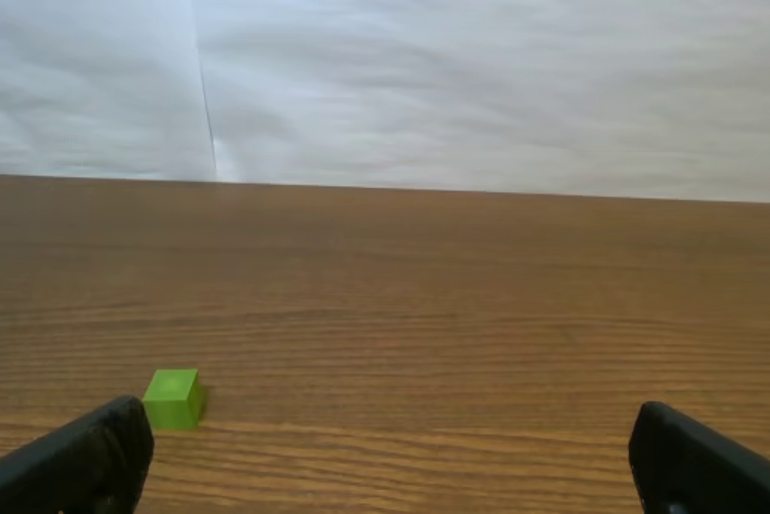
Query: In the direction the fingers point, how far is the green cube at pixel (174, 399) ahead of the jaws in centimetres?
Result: 15.0
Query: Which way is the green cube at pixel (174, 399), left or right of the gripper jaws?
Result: left
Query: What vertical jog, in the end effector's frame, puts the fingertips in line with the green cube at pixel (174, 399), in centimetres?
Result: 13.2 down
